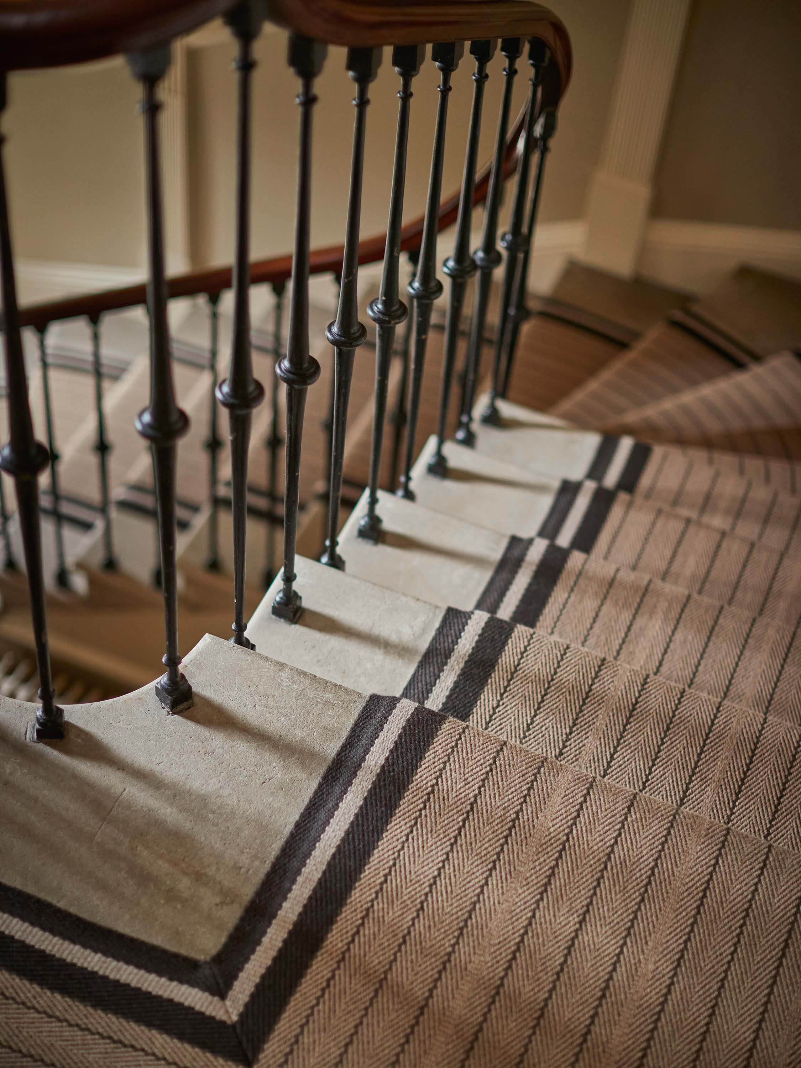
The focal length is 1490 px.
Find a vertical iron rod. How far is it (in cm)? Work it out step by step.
Position in the image: (160, 403)
Endpoints: (150, 50), (171, 712)
Apparent size = √((171 − 150)² + (712 − 50)²) = 662 px
Real size ≈ 75.0 cm
Distance = focal length × real size / apparent size = 1490 × 75.0 / 662 = 168.8 cm
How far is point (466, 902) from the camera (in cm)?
170.3
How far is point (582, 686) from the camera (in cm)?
202.6
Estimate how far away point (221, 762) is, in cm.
185.2
